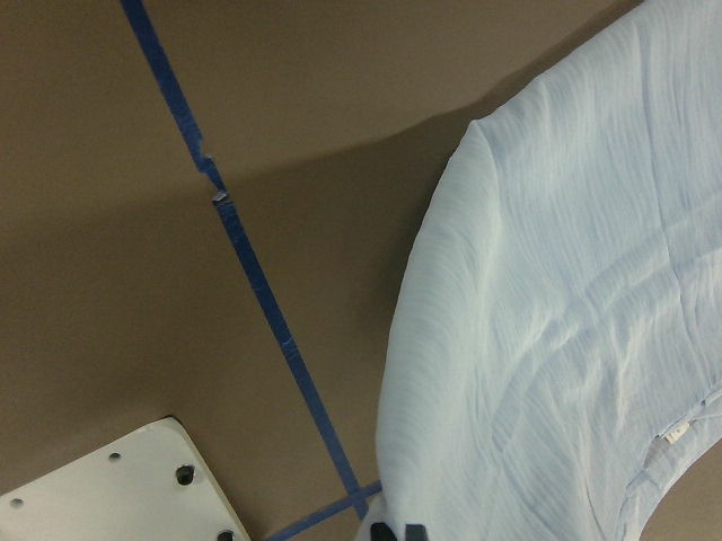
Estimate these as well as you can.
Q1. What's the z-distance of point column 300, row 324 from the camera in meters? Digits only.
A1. 0.334

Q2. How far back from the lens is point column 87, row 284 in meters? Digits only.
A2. 0.292

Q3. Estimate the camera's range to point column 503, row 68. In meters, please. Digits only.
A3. 0.327

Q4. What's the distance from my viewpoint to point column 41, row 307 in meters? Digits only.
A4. 0.288

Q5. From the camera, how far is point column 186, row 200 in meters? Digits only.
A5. 0.296

